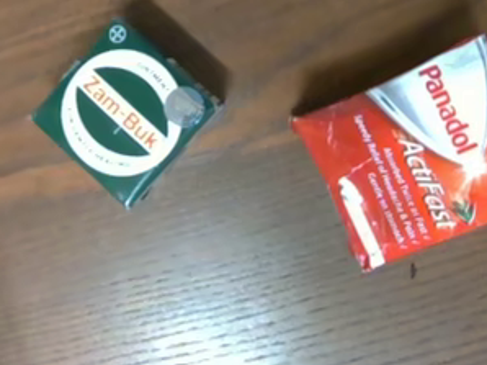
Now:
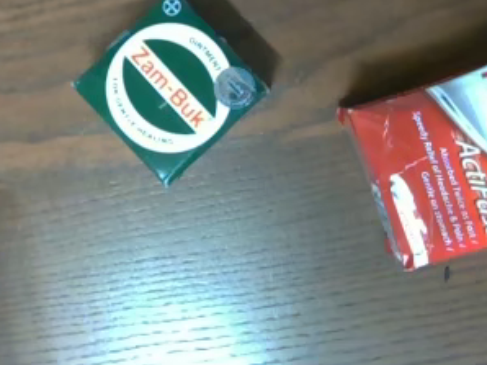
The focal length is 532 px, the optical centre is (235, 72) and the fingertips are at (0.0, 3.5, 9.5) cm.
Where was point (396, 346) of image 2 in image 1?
[370, 346]
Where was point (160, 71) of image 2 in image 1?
[112, 97]
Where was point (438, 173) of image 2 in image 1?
[385, 173]
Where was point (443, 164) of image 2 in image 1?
[389, 164]
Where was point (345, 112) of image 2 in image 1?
[293, 120]
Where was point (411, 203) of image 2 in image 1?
[361, 205]
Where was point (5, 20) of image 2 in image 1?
out of view
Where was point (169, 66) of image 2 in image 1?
[119, 92]
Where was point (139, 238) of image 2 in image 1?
[112, 261]
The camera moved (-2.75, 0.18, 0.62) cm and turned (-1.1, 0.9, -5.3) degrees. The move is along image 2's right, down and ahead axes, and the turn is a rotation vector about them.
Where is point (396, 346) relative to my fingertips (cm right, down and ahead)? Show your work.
Match in image 1: (370, 346)
Lens distortion: small
Corrected for the turn = (370, 346) rotated by (1.1, -0.9, 5.3) degrees = (335, 343)
Shift in x = 335 - 396 = -61 px
Pixels from centre = 335 - 235 = 100 px
Depth = (focal length * move right - pixels from centre * move ahead) / shift = (532 * (-2.75) - 100 * 0.62) / (-61) = (-1463 - 62) / (-61) = -1525 / (-61) = 25.0 cm
Right of the camera = (x - centre x) * depth / focal length = (396 - 235) * 25.0 / 532 = 7.6 cm
Down from the camera = (y - centre y) * depth / focal length = (346 - 72) * 25.0 / 532 = 12.9 cm
Offset = (right, down, depth) - fingertips = (7.6, 12.9, 25.0) - (0.0, 3.5, 9.5) = (7.6, 9.4, 15.5) cm
Would the fingertips close on that exact spot? no
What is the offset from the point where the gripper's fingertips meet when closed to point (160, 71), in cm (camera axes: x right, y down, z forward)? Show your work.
Match in image 1: (112, 97)
Lens distortion: small
Corrected for the turn = (112, 97) rotated by (1.1, -0.9, 5.3) degrees = (102, 75)
Shift in x = 102 - 160 = -58 px
Pixels from centre = 102 - 235 = -133 px
Depth = (focal length * move right - pixels from centre * move ahead) / shift = (532 * (-2.75) - (-133) * 0.62) / (-58) = (-1463 - (-82.46)) / (-58) = -1380.54 / (-58) = 23.8 cm
Right of the camera = (x - centre x) * depth / focal length = (160 - 235) * 23.8 / 532 = -3.4 cm
Down from the camera = (y - centre y) * depth / focal length = (71 - 72) * 23.8 / 532 = 0.0 cm
Offset = (right, down, depth) - fingertips = (-3.4, 0.0, 23.8) - (0.0, 3.5, 9.5) = (-3.4, -3.5, 14.3) cm
Would the fingertips close on that exact spot? no
